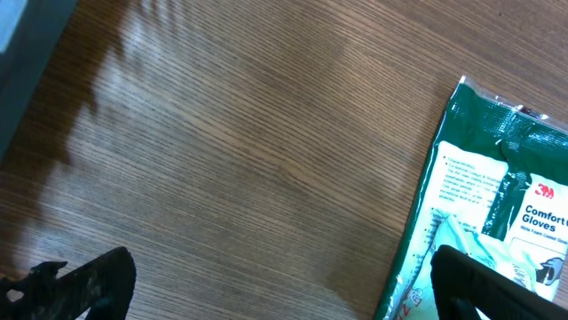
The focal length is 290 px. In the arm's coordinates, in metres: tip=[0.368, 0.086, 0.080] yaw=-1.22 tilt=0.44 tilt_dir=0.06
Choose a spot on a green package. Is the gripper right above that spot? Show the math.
Green package: pixel (493, 179)
Going straight down, the gripper lands at: (263, 206)
Offset right in the image ≈ 0.162 m
Offset up in the image ≈ 0.018 m
Image right, in the arm's axes = (cos(yaw), sin(yaw)) = (cos(-1.22), sin(-1.22)) = (0.344, -0.939)
Image up, in the arm's axes = (-sin(yaw), cos(yaw)) = (0.939, 0.344)
Move = offset right × image right + offset up × image up = 0.162 × (0.344, -0.939) + 0.018 × (0.939, 0.344) = (0.073, -0.146) m
Target = tip + move = (0.368, 0.086) + (0.073, -0.146) = (0.441, -0.060) m
Distance to move = √(0.073² + (-0.146)²) = 0.163 m
Lined up (within 0.02 m)? 0.163 ≥ 0.02, so no
